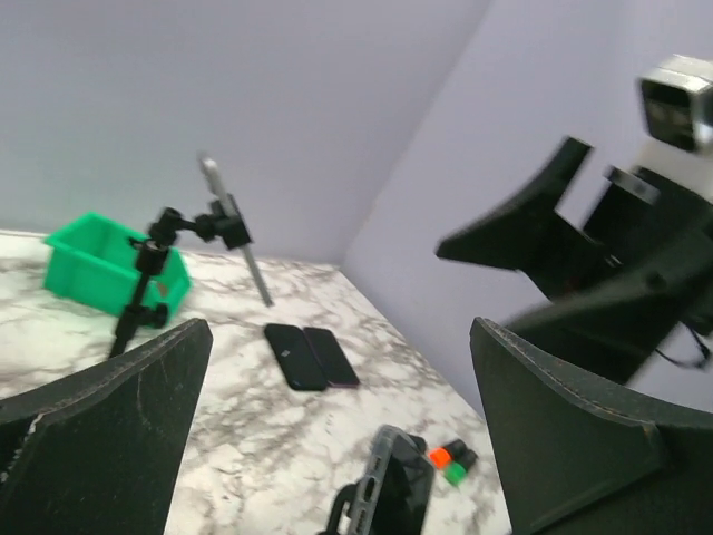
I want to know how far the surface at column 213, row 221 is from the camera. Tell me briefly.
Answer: 14 inches from the camera.
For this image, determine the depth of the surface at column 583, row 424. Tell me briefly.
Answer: About 3 inches.
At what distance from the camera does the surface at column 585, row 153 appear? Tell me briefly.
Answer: About 11 inches from the camera.
